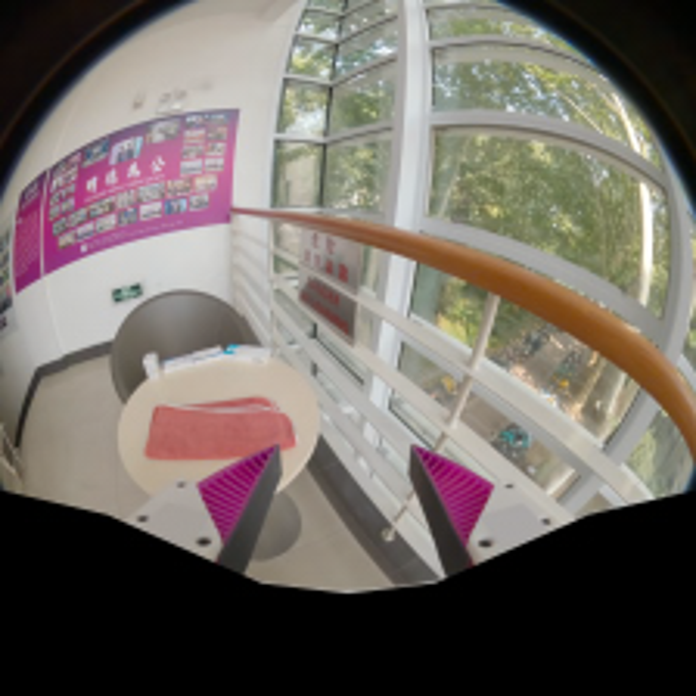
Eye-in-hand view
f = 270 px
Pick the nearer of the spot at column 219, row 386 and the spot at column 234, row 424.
spot at column 234, row 424
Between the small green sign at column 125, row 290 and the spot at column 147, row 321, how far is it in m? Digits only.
1.309
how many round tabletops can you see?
there is one round tabletop.
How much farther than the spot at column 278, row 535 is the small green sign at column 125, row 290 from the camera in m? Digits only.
0.881
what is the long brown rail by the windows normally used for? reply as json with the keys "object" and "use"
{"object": "handrail", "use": "holding on to for support and safety"}
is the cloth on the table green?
no, it's a pinkish red
